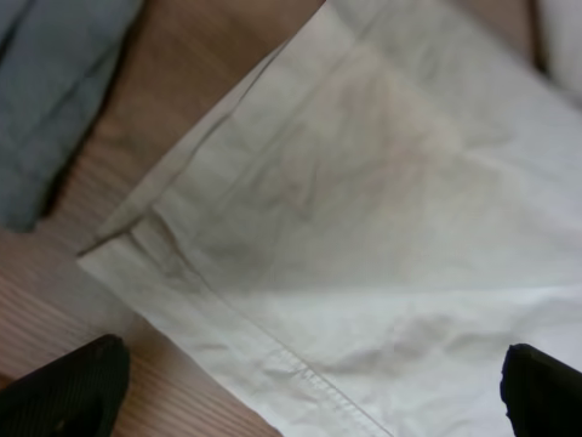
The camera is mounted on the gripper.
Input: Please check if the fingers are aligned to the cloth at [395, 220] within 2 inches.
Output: no
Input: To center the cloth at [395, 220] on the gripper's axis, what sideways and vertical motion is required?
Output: 5.0 centimeters right / 3.9 centimeters down
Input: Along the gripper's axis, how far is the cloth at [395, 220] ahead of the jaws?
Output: approx. 15.5 centimeters
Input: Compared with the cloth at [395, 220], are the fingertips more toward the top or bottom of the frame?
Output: bottom
